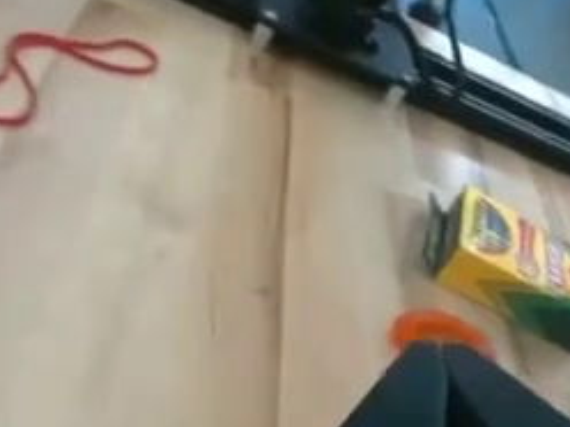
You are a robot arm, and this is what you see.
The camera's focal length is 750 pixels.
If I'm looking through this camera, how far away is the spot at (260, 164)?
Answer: 43.1 cm
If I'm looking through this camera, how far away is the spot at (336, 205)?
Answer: 43.1 cm
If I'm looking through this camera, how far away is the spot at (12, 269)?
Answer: 30.3 cm
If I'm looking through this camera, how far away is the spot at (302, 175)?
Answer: 43.8 cm
